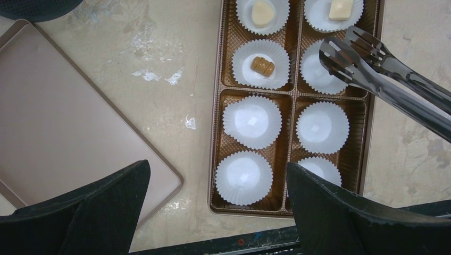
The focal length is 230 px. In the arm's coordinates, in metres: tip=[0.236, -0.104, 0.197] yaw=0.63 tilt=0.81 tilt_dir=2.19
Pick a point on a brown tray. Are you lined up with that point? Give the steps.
Brown tray: at (295, 95)
Where the gripper would land if it went straight down: (221, 143)
Error right in the image ≈ 0.094 m
Error up in the image ≈ 0.063 m
Image right, in the arm's axes = (cos(yaw), sin(yaw)) = (cos(0.63), sin(0.63)) = (0.808, 0.589)
Image up, in the arm's axes = (-sin(yaw), cos(yaw)) = (-0.589, 0.808)
Move = error right × image right + error up × image up = 0.094 × (0.808, 0.589) + 0.063 × (-0.589, 0.808) = (0.039, 0.106) m
Target = tip + move = (0.236, -0.104) + (0.039, 0.106) = (0.275, 0.002) m
Distance to move = √(0.039² + 0.106²) = 0.113 m
Lined up (within 0.02 m)? 0.113 ≥ 0.02, so no
